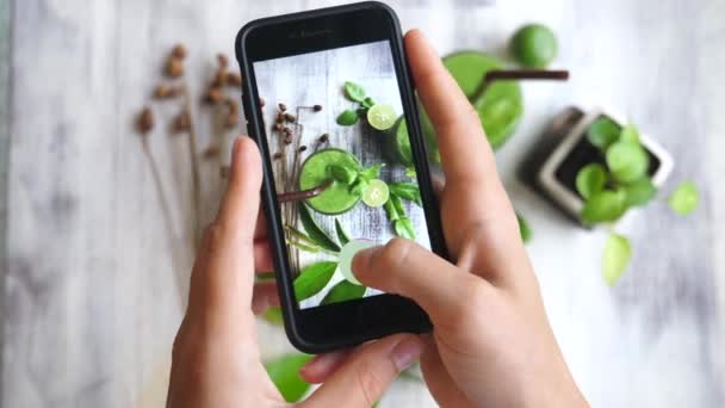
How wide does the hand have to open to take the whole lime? 4.5 cm
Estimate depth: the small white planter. 93.1 cm
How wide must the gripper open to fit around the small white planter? 9.2 cm
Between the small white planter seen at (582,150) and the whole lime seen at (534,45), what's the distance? 11.4 cm
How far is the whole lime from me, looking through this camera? 95.9 cm
